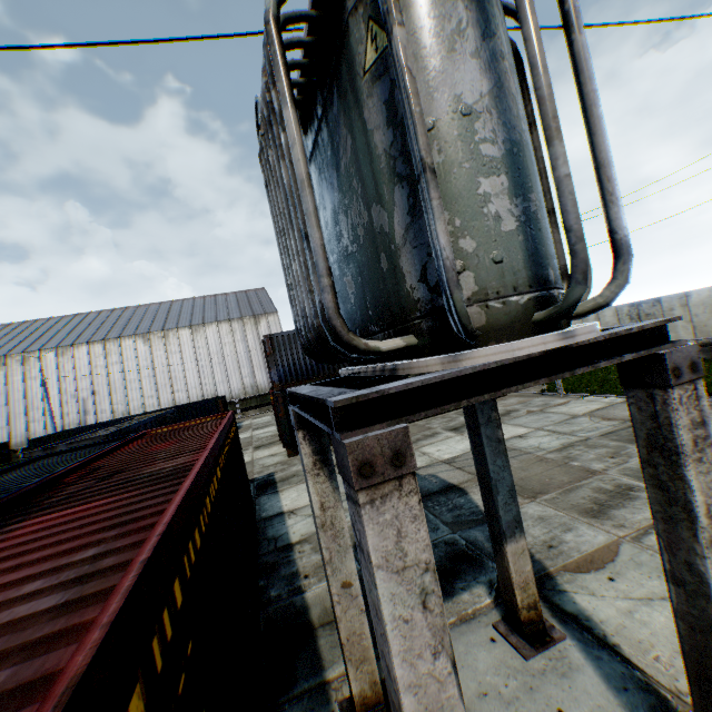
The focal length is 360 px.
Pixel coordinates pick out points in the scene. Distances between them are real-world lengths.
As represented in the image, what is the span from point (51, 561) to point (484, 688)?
441 cm

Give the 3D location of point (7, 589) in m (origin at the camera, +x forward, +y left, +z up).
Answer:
(2.23, 2.19, -1.46)

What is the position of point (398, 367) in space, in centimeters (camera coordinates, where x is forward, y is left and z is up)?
(244, -29, -8)

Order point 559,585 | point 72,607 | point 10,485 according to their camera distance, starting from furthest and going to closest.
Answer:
point 10,485
point 559,585
point 72,607

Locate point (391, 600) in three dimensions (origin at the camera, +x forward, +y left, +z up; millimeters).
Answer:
(1668, -164, -1144)

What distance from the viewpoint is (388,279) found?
103 inches

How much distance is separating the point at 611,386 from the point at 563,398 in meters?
2.13

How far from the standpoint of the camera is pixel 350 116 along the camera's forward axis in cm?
268

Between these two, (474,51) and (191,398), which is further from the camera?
(191,398)

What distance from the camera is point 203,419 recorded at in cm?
1096

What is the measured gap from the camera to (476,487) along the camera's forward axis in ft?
29.4

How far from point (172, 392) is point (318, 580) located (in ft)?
123

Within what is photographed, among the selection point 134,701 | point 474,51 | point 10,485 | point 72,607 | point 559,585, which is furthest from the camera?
point 10,485

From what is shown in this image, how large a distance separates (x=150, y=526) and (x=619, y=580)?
6.05m

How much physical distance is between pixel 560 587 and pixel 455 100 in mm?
6154

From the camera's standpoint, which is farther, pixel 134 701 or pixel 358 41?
pixel 358 41

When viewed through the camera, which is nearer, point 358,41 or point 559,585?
point 358,41

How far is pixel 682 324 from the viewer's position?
742 inches

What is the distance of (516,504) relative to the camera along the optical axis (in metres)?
4.40

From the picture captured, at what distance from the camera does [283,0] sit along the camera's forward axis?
2307 millimetres

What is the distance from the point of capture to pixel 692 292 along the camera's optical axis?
1816cm

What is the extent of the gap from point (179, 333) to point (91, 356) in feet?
28.9

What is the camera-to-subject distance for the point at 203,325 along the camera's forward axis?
136 feet
